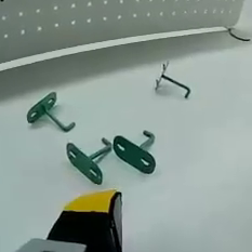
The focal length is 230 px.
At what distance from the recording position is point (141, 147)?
0.217m

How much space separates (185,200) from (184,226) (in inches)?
0.96

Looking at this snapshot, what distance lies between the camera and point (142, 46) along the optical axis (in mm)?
363

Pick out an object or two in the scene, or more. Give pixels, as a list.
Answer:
- dark wire hook (171, 80)

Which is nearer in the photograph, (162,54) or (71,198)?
(71,198)

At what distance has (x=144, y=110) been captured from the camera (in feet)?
0.856

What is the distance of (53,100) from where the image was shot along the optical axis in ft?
0.824

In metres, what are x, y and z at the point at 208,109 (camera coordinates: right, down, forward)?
(0.098, -0.019, 0.262)

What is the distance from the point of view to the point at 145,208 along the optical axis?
18.1cm

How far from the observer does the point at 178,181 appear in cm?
19.8

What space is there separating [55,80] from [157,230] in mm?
217

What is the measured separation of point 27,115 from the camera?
0.734ft

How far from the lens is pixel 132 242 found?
0.528 ft

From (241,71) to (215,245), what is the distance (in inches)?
11.00

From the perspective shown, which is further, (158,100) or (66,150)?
(158,100)

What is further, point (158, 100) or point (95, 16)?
point (95, 16)

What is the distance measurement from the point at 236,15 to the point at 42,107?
447mm

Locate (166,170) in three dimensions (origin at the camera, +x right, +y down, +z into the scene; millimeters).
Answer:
(35, 41, 206)
